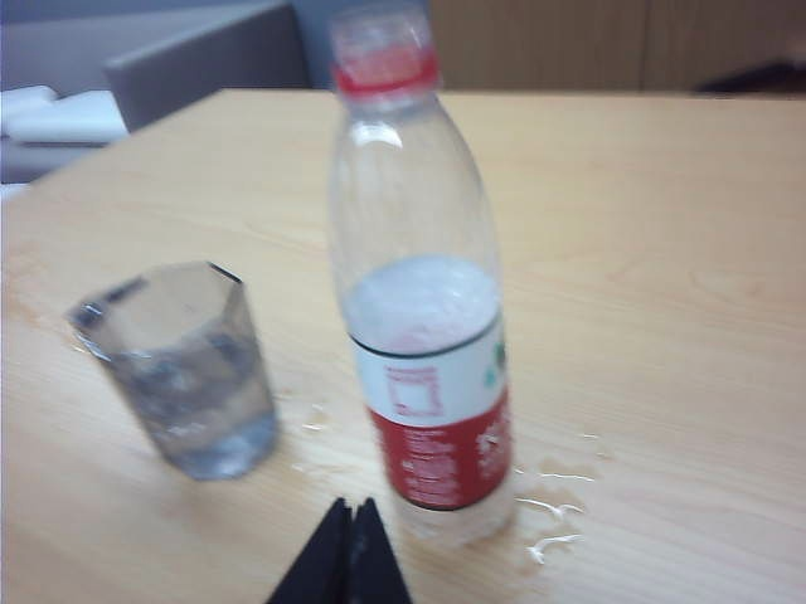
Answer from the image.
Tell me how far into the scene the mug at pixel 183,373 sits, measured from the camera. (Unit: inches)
Estimated at 11.0 in.
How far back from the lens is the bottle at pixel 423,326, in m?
About 0.198 m.
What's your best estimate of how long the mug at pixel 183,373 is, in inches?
Around 5.0 in, longest side.
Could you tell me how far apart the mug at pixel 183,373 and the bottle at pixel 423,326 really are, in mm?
About 144 mm, straight-line.
